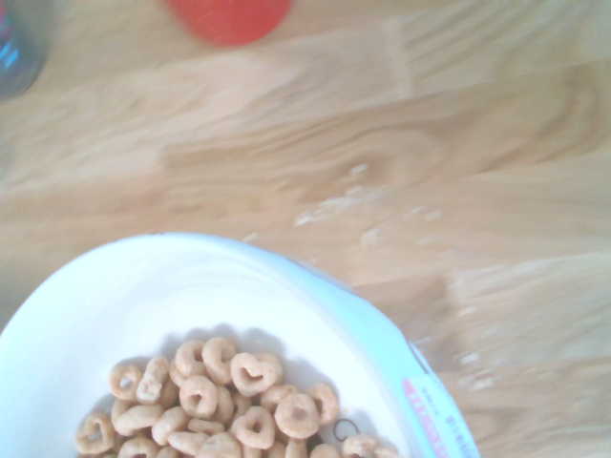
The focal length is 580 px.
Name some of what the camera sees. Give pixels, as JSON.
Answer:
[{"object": "cereal", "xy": [224, 405]}]

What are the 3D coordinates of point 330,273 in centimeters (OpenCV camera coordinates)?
(1.3, 2.7, 30.9)

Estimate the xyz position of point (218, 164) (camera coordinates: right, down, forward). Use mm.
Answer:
(-51, -34, 332)

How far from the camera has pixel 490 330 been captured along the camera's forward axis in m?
0.292

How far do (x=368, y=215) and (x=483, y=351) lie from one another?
0.090 meters

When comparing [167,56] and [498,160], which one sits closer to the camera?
[498,160]

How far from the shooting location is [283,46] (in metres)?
0.339

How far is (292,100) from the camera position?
331 millimetres

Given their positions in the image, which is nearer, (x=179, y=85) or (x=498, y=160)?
(x=498, y=160)

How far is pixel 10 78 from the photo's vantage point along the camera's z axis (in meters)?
0.347

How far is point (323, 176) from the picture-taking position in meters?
0.320

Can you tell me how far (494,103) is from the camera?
1.019ft

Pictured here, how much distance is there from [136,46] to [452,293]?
238mm

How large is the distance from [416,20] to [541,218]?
12.9 cm

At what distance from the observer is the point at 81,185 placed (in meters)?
0.345

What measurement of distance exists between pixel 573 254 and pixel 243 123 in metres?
0.189

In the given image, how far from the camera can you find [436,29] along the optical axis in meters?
0.324
